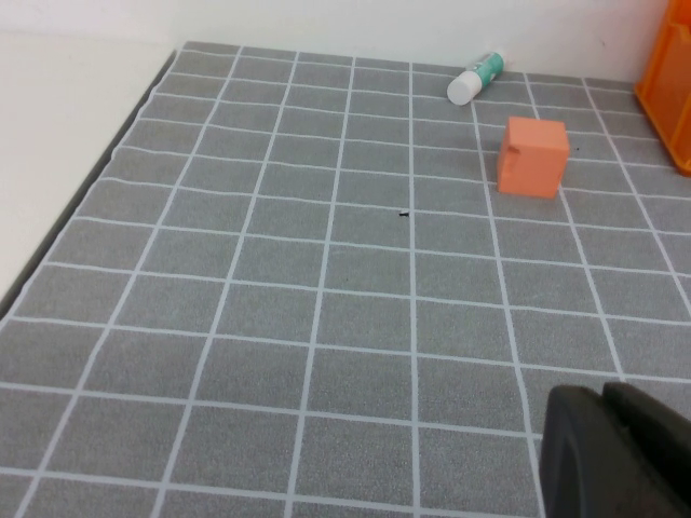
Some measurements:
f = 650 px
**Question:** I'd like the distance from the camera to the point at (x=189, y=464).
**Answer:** approximately 27.2 cm

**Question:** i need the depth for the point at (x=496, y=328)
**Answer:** approximately 34.1 cm

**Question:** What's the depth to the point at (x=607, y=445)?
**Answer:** approximately 8.9 cm

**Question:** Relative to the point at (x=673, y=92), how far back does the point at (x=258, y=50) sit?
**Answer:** approximately 10.9 cm

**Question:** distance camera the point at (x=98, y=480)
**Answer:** approximately 26.4 cm

